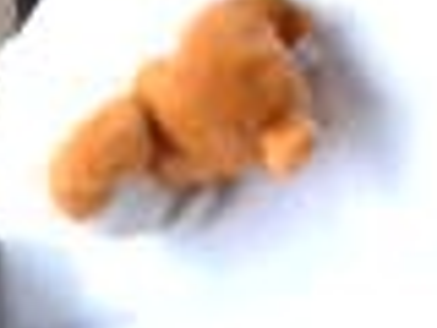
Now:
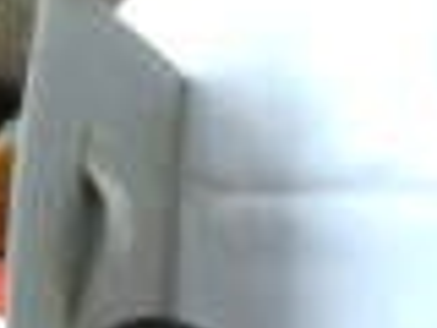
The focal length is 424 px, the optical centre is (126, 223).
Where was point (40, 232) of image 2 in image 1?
out of view
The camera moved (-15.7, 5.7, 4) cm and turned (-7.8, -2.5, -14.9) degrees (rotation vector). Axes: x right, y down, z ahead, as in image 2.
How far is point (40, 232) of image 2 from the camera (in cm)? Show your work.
Same point in image 1: out of view, so can't triangulate
Depth by eye ≈ 21.5 cm
